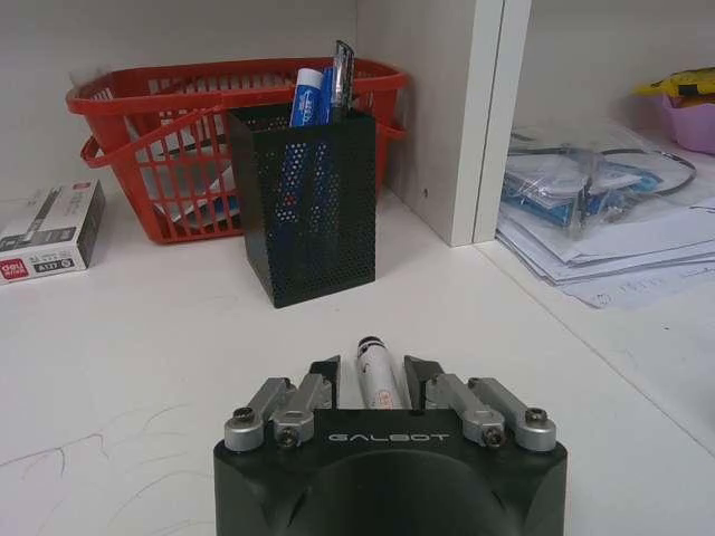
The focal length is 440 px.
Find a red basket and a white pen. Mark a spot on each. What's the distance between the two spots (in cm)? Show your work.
Red basket: at (145, 112), depth: about 27.7 cm
White pen: at (375, 375), depth: about 20.5 cm
Difference across the image: about 20.8 cm
Depth difference = 27.7 - 20.5 = 7.2 cm
Straight-line distance = sqrt(difference across the image^2 + depth difference^2) = sqrt(20.8^2 + 7.2^2) = 22.0 cm
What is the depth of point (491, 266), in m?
0.312
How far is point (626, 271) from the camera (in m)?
0.296
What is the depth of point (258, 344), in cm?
24.7
